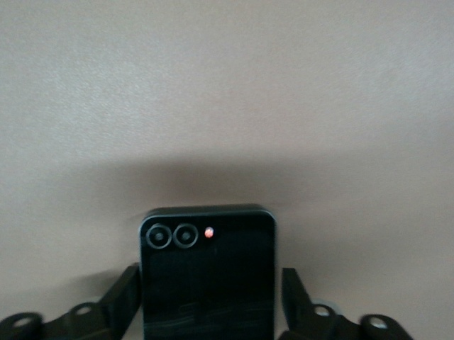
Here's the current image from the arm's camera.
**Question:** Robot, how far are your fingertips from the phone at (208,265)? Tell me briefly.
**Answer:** Around 3.3 centimeters to the phone at (208,265).

